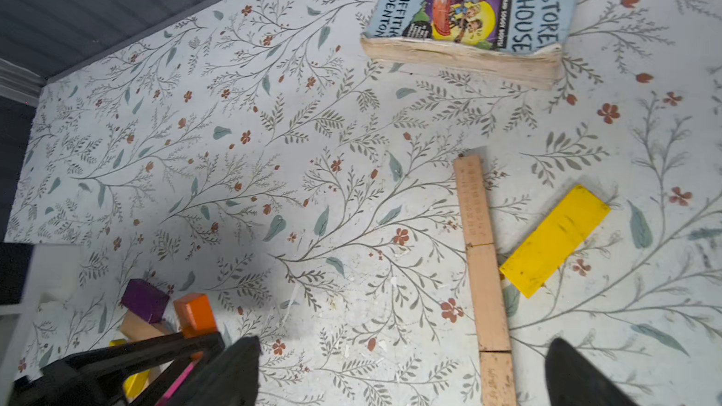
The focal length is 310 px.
If a person has spotted the book @ (475,9), is looking rightward in the picture the right advice for finding the purple block @ (144,298)?
Answer:
No.
If this photo were flipped upside down, would the orange block @ (191,306) appear below the book @ (475,9)?
Answer:
No.
If this photo were rotated a quarter turn clockwise, which part would the book @ (475,9) end up in, top or bottom?
Answer:
Bottom.
Assuming the lens faces south, is the yellow block @ (573,219) east or west of the purple block @ (144,298)?
Answer:
West.
Looking through the camera, which side of the yellow block @ (573,219) does the orange block @ (191,306) sit on, right or left?
Answer:
Left.
If an object at the centre and the orange block @ (191,306) were listed from left to right, would the orange block @ (191,306) be listed before or after the centre object?
Answer:
Before.
